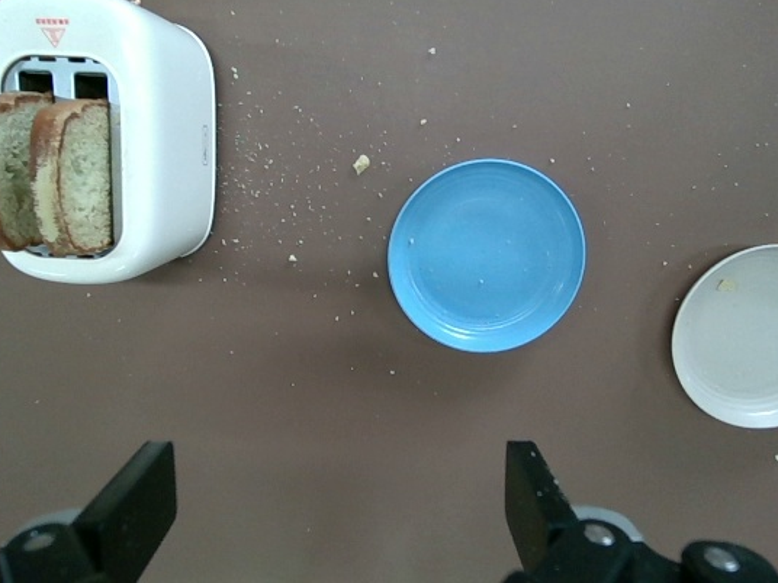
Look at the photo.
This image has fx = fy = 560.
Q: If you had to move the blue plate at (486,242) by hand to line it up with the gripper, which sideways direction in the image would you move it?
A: left
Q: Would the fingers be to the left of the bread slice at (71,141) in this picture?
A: no
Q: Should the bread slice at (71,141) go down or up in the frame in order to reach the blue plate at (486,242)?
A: down
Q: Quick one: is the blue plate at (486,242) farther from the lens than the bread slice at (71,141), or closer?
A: farther
